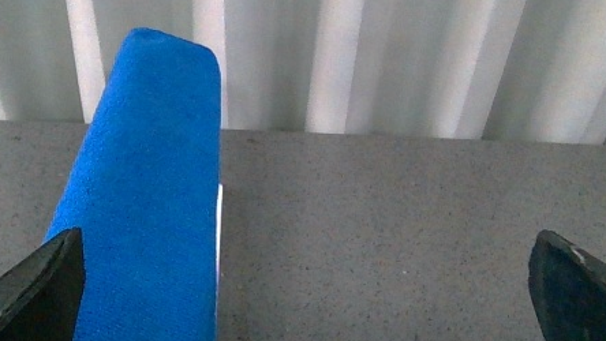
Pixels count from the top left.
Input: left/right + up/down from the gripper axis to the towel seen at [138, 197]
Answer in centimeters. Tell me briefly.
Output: Shift 6.9 cm to the left and 10.5 cm down.
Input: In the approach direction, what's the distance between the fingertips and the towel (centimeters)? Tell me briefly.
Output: 16.0 cm or so.
